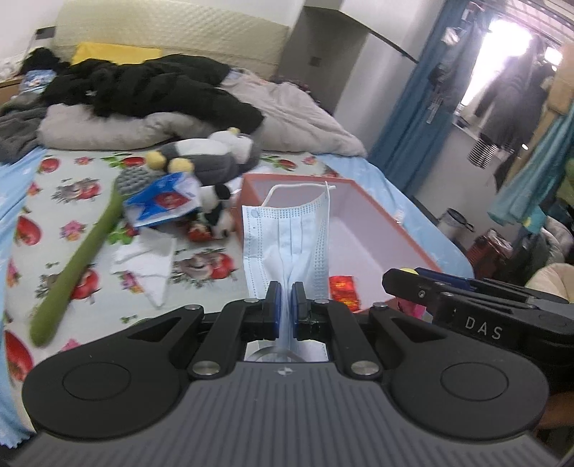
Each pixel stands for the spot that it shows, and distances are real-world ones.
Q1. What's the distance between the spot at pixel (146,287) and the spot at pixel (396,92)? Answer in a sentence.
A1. The 3D distance between the spot at pixel (146,287) and the spot at pixel (396,92) comes to 105.1 inches.

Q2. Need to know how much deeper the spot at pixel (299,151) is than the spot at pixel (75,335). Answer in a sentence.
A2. The depth gap between the spot at pixel (75,335) and the farther spot at pixel (299,151) is 29.0 inches.

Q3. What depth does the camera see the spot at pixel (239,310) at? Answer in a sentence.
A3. The z-distance from the camera to the spot at pixel (239,310) is 3.8 inches.

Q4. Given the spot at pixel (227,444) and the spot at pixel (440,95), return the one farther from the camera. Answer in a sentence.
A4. Comparing the spot at pixel (440,95) and the spot at pixel (227,444), the more distant object is the spot at pixel (440,95).

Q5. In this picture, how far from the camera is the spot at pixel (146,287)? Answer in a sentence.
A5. From where the picture was taken, the spot at pixel (146,287) is about 15.3 inches away.

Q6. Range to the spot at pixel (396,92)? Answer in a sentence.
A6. Measured from the camera, the spot at pixel (396,92) is 88.4 inches away.

